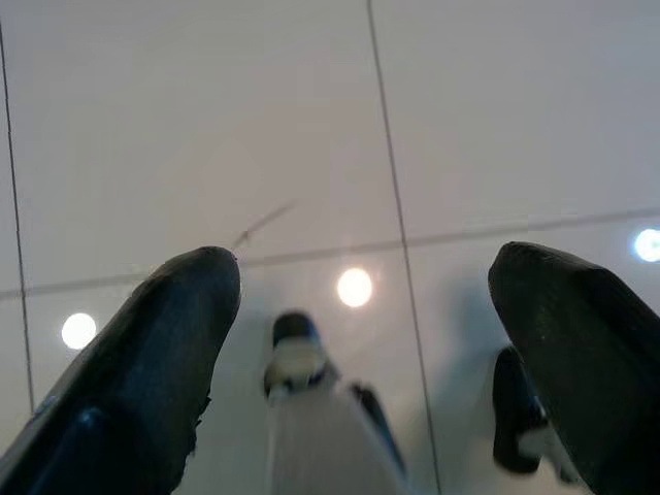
**If I'm looking through this camera, how far away is the surface at (24, 352)? Roughly is fine. Don't use digits.**
Fifty-nine centimetres

**The surface at (382, 291) to the surface at (69, 304), how far? Roughly is fine. Don't use digits.**
Forty-six centimetres

**distance from camera to the surface at (382, 291)? Roughly is fine. Don't use digits.**
Sixty-five centimetres

